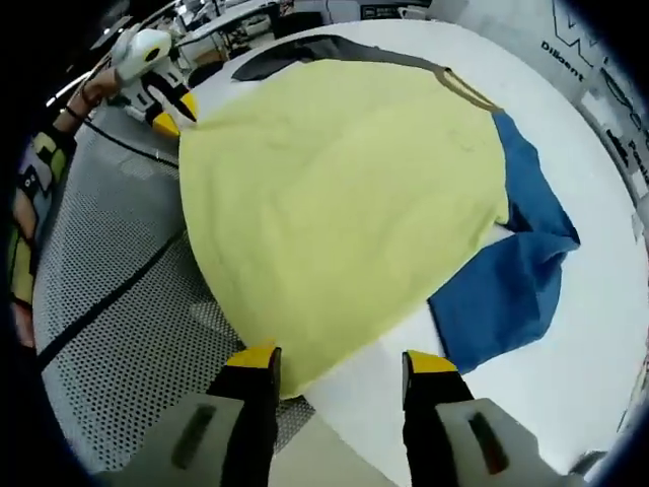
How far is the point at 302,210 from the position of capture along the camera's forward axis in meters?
0.17

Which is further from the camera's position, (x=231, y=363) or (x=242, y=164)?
(x=242, y=164)

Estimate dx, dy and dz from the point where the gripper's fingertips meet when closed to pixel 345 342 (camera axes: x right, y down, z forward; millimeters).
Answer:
(-5, 6, 11)

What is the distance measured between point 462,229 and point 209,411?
19.2cm

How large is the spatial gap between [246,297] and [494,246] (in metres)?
0.20

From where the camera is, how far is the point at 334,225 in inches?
6.35

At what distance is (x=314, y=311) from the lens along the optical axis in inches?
5.73

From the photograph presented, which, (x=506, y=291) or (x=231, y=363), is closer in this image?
(x=231, y=363)

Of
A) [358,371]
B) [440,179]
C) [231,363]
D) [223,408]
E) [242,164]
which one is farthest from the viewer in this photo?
[242,164]

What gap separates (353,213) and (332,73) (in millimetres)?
238

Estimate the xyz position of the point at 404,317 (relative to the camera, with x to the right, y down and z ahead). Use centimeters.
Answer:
(4.7, 4.5, 14.0)

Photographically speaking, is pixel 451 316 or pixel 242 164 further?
pixel 242 164

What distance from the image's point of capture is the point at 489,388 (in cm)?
11.7

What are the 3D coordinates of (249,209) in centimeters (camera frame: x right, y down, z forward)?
(-7.5, -3.8, 17.3)

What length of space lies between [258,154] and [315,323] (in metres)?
0.17

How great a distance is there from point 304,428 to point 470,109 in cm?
39.1

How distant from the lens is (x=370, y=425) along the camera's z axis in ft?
0.39

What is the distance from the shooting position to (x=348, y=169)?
6.83 inches

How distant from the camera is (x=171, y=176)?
209 millimetres

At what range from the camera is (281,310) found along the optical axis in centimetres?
14.7

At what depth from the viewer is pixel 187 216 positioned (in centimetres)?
17.4

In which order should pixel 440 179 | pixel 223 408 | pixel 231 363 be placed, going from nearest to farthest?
pixel 223 408, pixel 231 363, pixel 440 179

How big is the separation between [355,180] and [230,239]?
0.384ft

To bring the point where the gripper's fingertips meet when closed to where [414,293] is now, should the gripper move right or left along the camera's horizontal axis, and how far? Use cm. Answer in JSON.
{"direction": "right", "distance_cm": 4.4}

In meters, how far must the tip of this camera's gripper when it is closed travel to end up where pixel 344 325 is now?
0.02

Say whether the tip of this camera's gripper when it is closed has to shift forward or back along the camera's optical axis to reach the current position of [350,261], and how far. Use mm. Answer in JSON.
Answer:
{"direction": "forward", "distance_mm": 26}

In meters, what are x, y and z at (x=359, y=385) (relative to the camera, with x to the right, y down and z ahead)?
(0.016, 0.092, 0.129)
